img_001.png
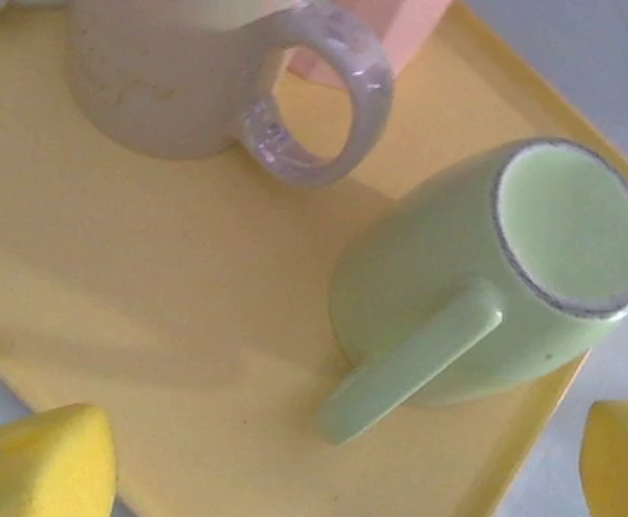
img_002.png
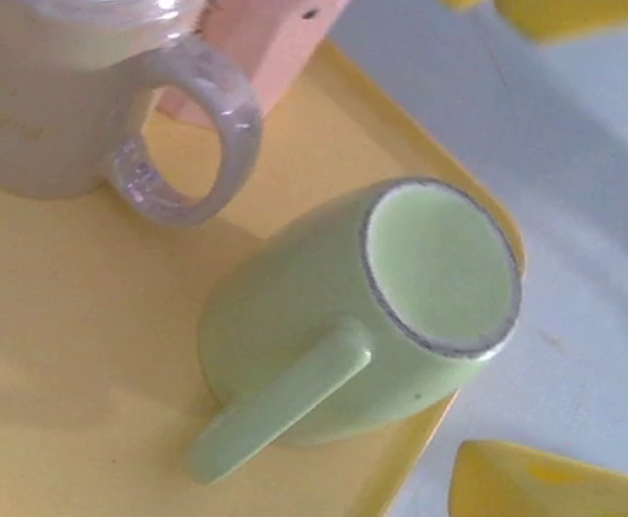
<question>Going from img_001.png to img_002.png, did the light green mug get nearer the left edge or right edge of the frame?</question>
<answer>Left edge.</answer>
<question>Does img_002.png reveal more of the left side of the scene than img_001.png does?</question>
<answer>No.</answer>
